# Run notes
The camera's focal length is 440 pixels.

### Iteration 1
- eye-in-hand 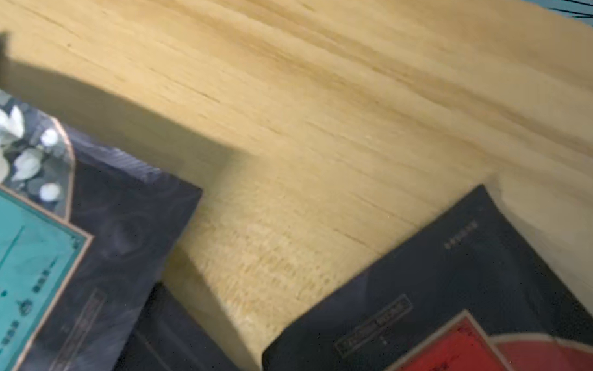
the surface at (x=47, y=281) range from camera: 9.9 centimeters
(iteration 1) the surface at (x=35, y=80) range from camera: 11.9 centimeters
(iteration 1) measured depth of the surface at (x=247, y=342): 10.6 centimeters

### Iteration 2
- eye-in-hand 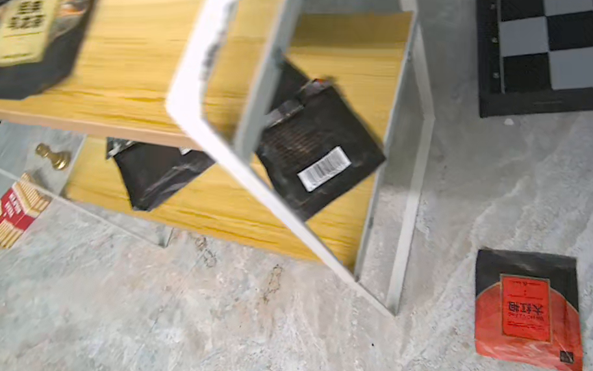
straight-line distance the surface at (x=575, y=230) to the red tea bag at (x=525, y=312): 8.4 centimeters

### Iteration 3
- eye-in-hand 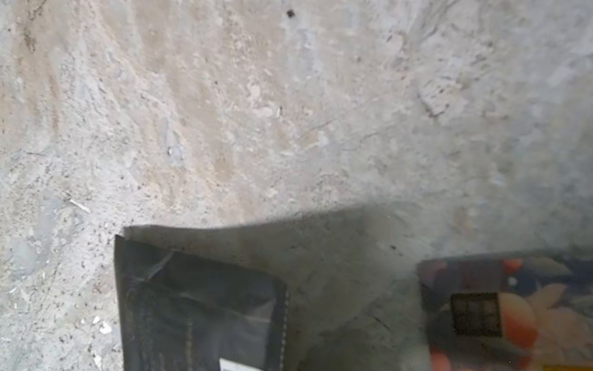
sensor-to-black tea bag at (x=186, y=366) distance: 12.9 centimeters

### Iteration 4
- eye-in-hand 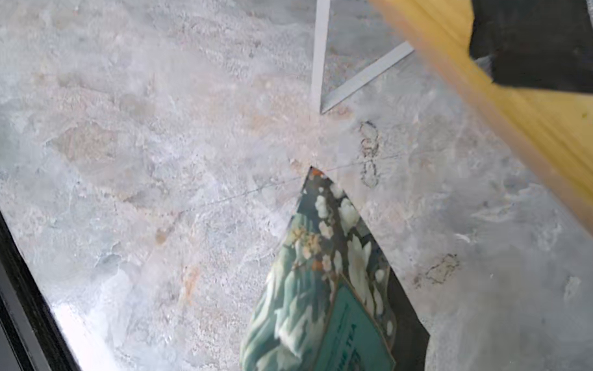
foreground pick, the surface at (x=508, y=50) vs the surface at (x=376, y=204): the surface at (x=508, y=50)
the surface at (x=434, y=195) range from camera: 36.2 centimeters

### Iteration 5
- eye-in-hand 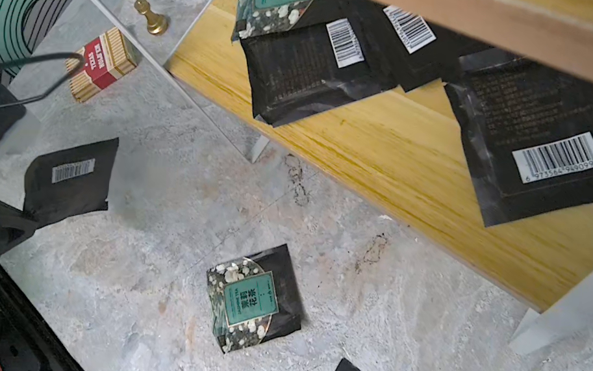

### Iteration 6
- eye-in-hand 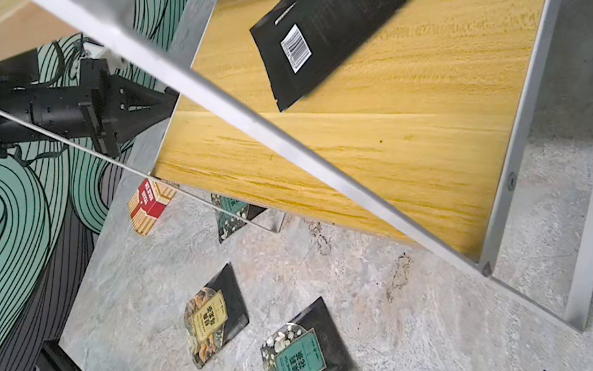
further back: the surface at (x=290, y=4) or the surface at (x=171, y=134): the surface at (x=171, y=134)
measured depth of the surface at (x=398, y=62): 23.8 centimeters
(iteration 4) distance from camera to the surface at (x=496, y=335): 33.0 centimeters
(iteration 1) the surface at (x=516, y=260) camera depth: 10.7 centimeters
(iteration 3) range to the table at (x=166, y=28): 13.4 centimeters
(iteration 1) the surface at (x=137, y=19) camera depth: 12.3 centimeters
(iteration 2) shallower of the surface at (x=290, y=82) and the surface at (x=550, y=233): the surface at (x=290, y=82)
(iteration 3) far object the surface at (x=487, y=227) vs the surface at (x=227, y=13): the surface at (x=227, y=13)
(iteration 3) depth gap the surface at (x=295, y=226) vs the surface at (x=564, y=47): 2.6 centimeters
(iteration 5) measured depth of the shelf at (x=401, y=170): 24.4 centimeters
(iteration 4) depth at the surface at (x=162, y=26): 40.5 centimeters
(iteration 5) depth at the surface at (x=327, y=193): 42.3 centimeters
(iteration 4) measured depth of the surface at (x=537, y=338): 33.2 centimeters
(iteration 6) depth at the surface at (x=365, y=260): 39.9 centimeters
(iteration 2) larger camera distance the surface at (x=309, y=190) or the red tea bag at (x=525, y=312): the red tea bag at (x=525, y=312)
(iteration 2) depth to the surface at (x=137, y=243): 54.4 centimeters
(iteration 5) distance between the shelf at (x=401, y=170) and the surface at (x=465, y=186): 3.2 centimeters
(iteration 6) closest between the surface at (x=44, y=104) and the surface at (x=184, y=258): the surface at (x=44, y=104)
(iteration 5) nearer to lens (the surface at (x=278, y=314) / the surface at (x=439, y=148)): the surface at (x=439, y=148)
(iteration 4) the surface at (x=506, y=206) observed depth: 36.2 centimeters
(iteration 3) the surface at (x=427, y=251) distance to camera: 10.2 centimeters
